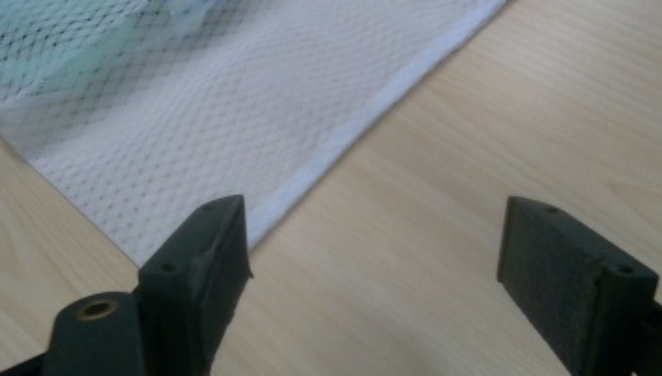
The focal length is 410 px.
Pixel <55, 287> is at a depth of 16.1 cm.
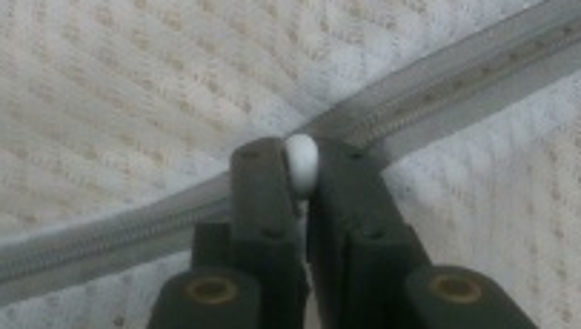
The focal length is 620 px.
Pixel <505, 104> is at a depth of 14.2 cm.
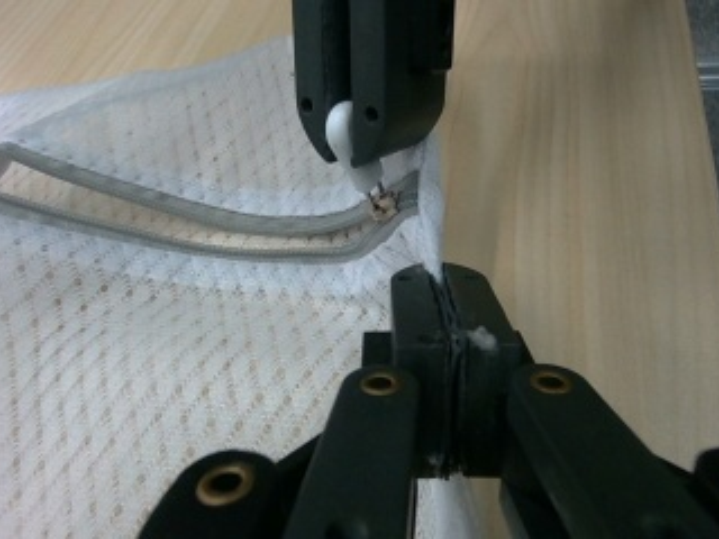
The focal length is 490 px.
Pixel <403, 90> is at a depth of 9.3 cm.
